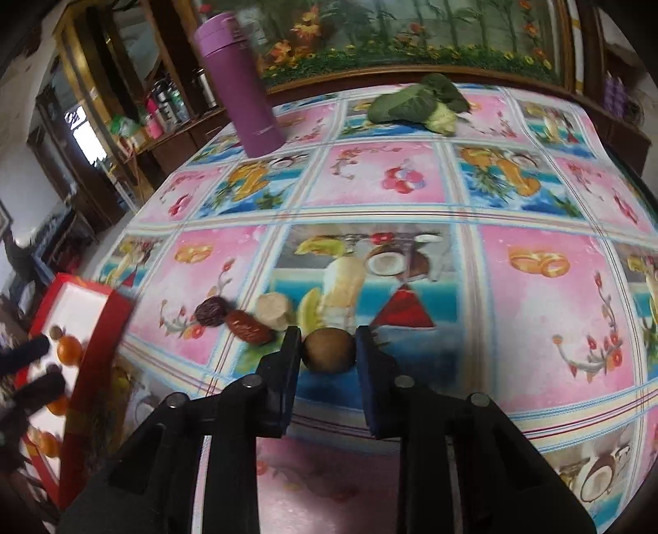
[request] Guess how far point x=292, y=446 is from the lens.
[reply] 10.2 centimetres.
[request] What's the range from the camera to point x=390, y=397?
[reply] 7.4 centimetres.
[request] Identify whichever of point x=300, y=426 and point x=351, y=100 lies farther from the camera.
[reply] Point x=351, y=100.
[request] distance camera point x=396, y=108
[reply] 27.4 centimetres.
[request] Which has more distance from the camera: point x=344, y=477 or point x=464, y=91?
[reply] Point x=464, y=91.
[request] What's the as-the-crow-flies distance from point x=300, y=426 to point x=344, y=477?
[reply] 3.4 centimetres.
[request] How long would a straight line from point x=464, y=91 to point x=292, y=446 be?
[reply] 48.0 centimetres.
